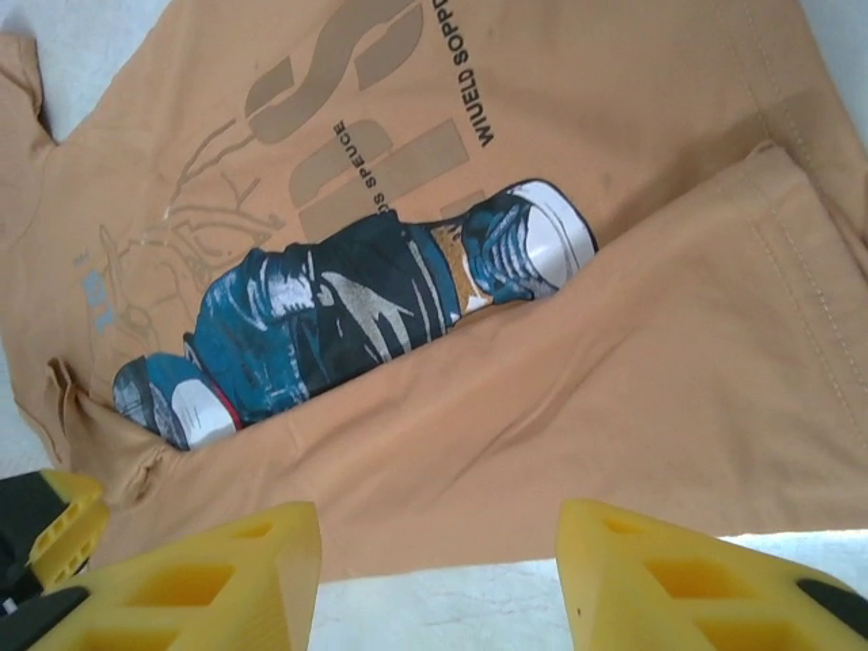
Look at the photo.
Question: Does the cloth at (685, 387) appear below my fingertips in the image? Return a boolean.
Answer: False

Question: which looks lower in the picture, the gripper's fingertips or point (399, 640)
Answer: Point (399, 640)

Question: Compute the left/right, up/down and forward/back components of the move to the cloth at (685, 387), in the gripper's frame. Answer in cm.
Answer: Right 8.9 cm, then down 2.9 cm, then forward 9.2 cm

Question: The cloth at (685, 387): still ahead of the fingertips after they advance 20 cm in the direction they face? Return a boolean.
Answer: False

